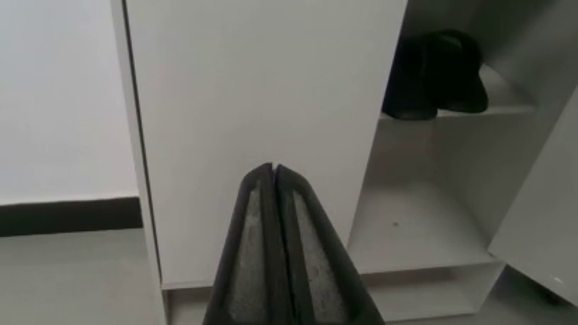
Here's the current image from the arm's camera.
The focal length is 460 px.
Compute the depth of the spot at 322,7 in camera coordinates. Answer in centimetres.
About 40.6 centimetres.
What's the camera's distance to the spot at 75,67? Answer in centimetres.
About 65.5 centimetres.
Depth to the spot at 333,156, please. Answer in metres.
About 0.505 metres.
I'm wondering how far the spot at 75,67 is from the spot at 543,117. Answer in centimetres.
About 62.6 centimetres.
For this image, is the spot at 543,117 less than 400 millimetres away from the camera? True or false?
False.
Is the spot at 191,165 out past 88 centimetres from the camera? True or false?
False.
